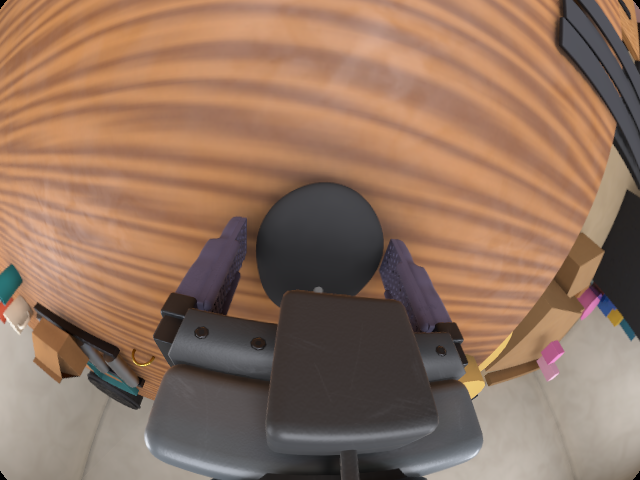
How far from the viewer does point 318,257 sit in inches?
5.69

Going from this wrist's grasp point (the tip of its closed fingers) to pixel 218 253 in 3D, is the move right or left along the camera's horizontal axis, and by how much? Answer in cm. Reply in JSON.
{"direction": "left", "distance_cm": 4.8}

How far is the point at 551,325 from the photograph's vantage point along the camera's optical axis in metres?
0.84

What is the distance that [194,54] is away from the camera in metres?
0.10

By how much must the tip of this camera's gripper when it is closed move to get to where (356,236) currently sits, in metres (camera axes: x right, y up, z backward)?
(0.023, 0.006, 0.019)

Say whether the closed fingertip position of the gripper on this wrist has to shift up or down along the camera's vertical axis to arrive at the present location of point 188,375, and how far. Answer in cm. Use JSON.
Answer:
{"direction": "down", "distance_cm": 3.2}

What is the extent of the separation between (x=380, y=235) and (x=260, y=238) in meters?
0.08

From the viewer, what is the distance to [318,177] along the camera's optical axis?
0.15 metres

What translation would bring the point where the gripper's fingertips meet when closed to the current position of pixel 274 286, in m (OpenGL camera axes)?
(-0.031, -0.030, -0.011)

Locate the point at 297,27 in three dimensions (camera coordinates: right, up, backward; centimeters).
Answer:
(-1.3, 12.7, -10.1)

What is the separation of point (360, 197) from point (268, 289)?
0.10m

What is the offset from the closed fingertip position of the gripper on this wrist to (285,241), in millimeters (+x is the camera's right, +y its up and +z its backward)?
(-19, 3, 17)

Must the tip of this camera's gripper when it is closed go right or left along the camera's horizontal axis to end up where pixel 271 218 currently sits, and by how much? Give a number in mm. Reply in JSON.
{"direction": "left", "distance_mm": 27}

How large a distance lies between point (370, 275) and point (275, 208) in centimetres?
8.2

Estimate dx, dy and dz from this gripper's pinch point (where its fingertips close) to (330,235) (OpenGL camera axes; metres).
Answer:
(0.008, 0.006, 0.022)

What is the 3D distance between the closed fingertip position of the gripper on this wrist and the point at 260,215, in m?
0.05

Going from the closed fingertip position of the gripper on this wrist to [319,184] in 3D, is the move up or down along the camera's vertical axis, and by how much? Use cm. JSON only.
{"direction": "up", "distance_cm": 3.5}

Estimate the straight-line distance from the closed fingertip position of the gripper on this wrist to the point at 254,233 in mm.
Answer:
53

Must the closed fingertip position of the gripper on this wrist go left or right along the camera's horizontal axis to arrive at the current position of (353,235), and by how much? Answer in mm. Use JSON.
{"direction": "right", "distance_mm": 21}

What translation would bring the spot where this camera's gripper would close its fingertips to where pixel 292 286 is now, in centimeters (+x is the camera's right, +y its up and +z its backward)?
(-1.8, -2.9, -0.6)
